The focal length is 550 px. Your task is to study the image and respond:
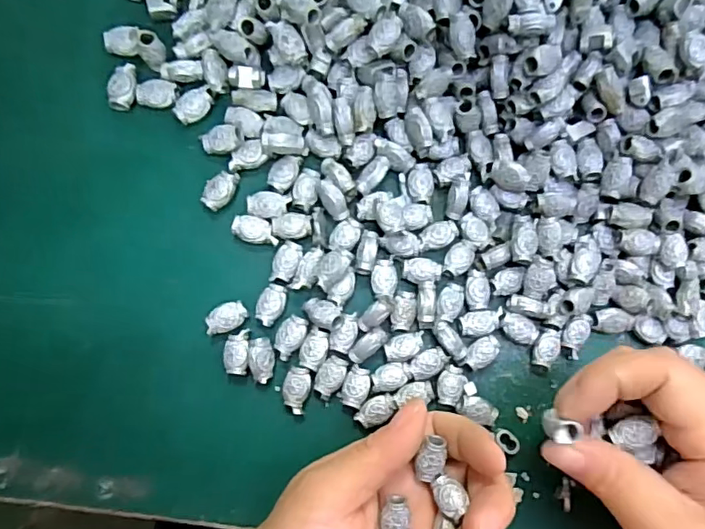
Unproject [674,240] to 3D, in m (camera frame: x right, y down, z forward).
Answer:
(0.155, -0.011, 0.255)

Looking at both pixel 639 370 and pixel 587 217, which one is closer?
pixel 639 370

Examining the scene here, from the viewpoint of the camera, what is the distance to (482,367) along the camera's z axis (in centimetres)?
25.7

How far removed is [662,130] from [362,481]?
0.672ft

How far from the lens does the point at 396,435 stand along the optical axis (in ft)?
0.674

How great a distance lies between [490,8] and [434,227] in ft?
0.336

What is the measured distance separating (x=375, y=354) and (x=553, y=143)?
13.4 cm

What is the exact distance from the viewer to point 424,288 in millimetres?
259

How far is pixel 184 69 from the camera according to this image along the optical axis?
0.919 ft

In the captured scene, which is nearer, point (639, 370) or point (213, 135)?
point (639, 370)

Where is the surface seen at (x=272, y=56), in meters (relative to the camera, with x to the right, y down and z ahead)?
(-0.037, -0.100, 0.285)

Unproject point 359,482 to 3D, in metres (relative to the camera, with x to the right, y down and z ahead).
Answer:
(0.003, 0.084, 0.203)

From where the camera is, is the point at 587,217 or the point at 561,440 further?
the point at 587,217

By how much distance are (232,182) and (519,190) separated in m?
0.138

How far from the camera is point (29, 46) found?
28.8cm

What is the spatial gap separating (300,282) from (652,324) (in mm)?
172

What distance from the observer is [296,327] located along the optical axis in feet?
0.848

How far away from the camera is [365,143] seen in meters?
0.275

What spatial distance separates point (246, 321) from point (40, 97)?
15.1cm

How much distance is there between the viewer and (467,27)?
26.3 centimetres

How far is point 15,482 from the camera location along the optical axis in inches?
9.94
